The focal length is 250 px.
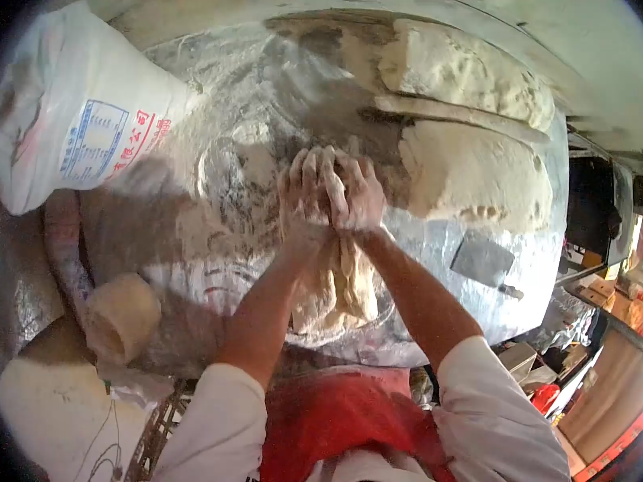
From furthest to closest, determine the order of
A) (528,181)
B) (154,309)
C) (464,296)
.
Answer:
(464,296), (154,309), (528,181)

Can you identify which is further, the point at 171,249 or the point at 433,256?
the point at 433,256

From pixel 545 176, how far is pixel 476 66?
285 millimetres

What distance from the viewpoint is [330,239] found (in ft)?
1.37

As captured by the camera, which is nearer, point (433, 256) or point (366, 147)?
point (366, 147)

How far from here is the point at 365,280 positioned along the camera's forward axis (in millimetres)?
445

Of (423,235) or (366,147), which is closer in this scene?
(366,147)

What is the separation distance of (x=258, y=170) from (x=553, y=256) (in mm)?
857

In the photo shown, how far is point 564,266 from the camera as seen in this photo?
130.5 cm

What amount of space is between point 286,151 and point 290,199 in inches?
3.58

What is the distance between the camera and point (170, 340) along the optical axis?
1.540 ft

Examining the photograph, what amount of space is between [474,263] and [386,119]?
0.37 m

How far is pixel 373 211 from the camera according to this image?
1.284ft

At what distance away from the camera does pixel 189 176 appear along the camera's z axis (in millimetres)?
394

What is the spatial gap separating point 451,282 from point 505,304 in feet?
0.75

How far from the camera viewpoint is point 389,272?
35.0cm

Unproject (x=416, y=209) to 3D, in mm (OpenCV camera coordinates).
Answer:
(168, -57, 411)

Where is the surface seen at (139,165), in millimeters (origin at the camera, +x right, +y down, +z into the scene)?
(-366, -150, 377)

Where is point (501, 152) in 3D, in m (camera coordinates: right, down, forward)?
(0.306, -0.156, 0.320)

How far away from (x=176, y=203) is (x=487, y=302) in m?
0.74

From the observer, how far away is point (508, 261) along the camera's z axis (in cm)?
48.7

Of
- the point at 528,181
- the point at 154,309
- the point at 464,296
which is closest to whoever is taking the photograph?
the point at 528,181

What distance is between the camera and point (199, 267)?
436mm
